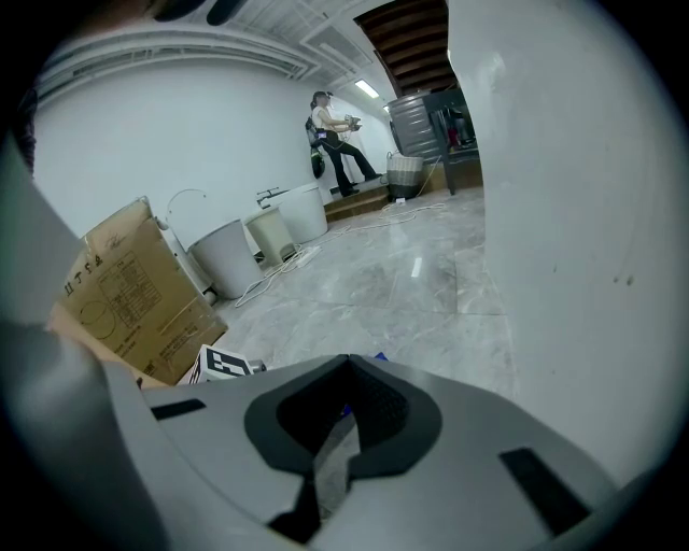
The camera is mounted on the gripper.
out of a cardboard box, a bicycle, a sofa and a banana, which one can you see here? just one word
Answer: box
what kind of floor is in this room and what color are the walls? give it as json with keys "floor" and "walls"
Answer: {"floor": "shiny grey tile", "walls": "white"}
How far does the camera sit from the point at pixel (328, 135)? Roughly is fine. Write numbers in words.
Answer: one hundred sixty-nine centimetres
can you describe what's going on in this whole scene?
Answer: it's a fisheye view from a gripper in a white-walled room with a shiny grey floor. there's a cardboard box on the left, a row of pale bins along the wall, and a woven-looking basket further back. someone in a light top and dark pants is standing on a raised step holding some kind of device.
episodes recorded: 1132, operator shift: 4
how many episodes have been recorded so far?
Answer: 1132 episodes
